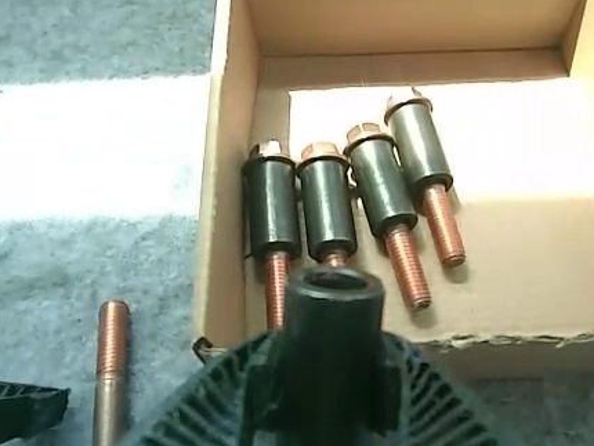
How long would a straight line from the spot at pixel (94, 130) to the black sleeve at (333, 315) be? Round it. 19 cm.
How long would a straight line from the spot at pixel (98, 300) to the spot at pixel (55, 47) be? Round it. 13 cm.
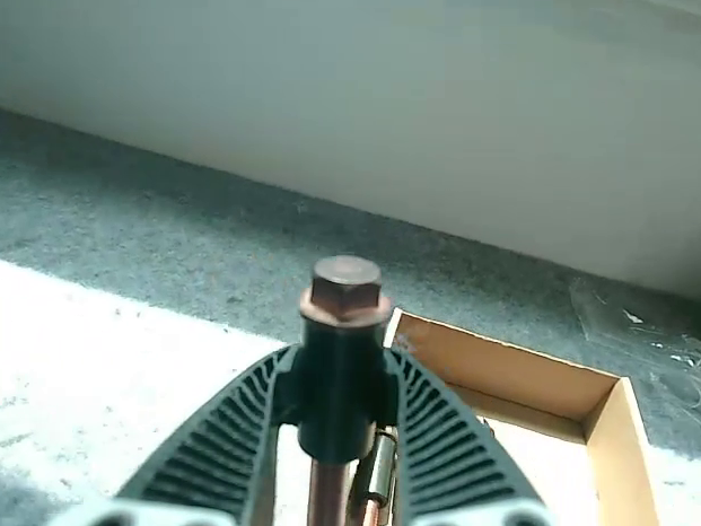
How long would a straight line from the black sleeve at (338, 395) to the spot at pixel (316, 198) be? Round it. 42 cm.
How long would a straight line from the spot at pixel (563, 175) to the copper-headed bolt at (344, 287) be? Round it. 41 cm.
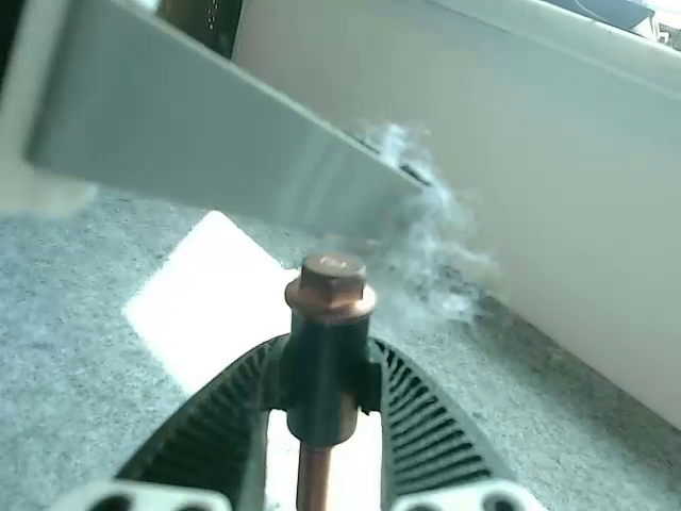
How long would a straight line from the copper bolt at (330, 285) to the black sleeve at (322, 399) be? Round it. 3 cm.
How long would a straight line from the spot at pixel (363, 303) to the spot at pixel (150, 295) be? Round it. 28 cm.
